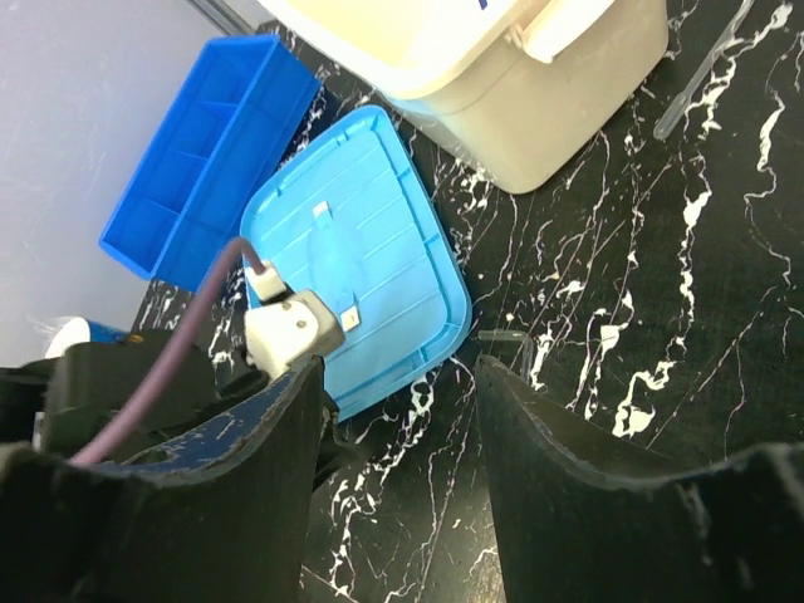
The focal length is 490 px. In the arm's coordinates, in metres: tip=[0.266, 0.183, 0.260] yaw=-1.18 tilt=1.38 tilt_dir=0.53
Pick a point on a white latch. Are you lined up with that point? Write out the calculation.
White latch: at (562, 19)
Spot straight below the gripper: (607, 469)
Offset right in the picture ≈ 0.056 m (as if seen from straight overhead; perspective puts the point's pixel left of the landing spot)
Offset up in the picture ≈ 0.225 m
Picture right, in the arm's axes = (cos(yaw), sin(yaw)) = (cos(-1.18), sin(-1.18)) = (0.381, -0.925)
Picture up, in the arm's axes = (-sin(yaw), cos(yaw)) = (0.925, 0.381)
Move = offset right × picture right + offset up × picture up = 0.056 × (0.381, -0.925) + 0.225 × (0.925, 0.381) = (0.229, 0.034) m
Target = tip + move = (0.266, 0.183) + (0.229, 0.034) = (0.495, 0.217) m
Distance to move = √(0.229² + 0.034²) = 0.232 m
Lined up (within 0.02 m)? 0.232 ≥ 0.02, so no
